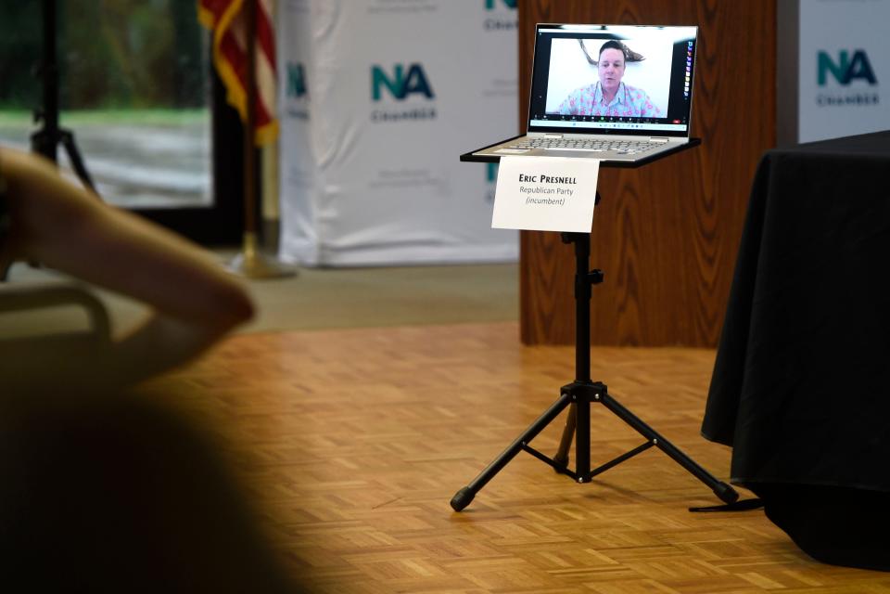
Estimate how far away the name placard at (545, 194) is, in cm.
599.2
